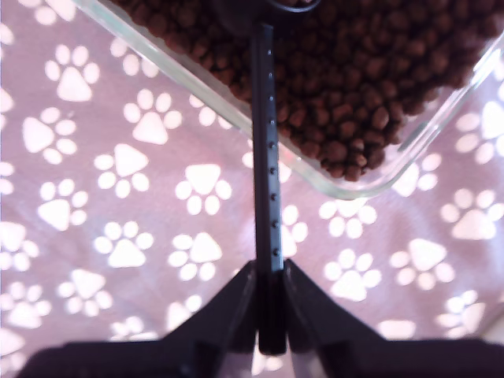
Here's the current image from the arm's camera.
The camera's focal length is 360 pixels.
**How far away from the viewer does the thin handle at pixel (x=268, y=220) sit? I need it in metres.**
Its depth is about 0.120m.

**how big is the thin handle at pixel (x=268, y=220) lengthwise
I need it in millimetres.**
Looks like 116mm.

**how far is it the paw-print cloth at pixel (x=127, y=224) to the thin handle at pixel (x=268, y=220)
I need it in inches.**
They're about 5.1in apart.

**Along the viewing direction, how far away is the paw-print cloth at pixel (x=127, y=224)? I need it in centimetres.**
I'd estimate 21.9cm.

